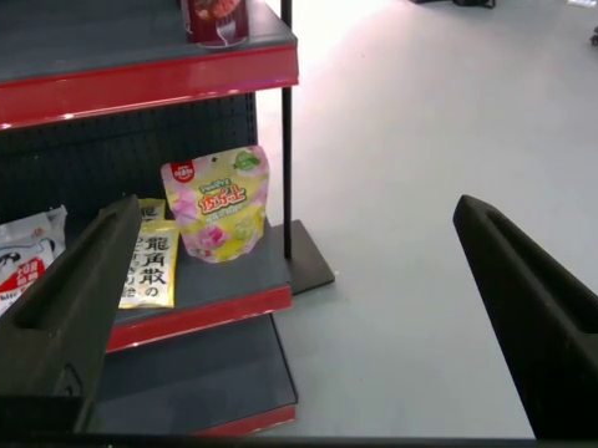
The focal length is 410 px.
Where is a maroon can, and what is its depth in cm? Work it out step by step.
Position in the image: (222, 26)
Opposite edges: (185, 24), (248, 24)
Size in the image = 248 - 185 = 63 px
True size ≈ 6.2 cm
Distance = focal length · true size / size in the image = 410 · 6.2 / 63 = 40.3 cm
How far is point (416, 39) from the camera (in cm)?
252.1
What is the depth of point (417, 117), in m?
1.954
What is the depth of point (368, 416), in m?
1.045
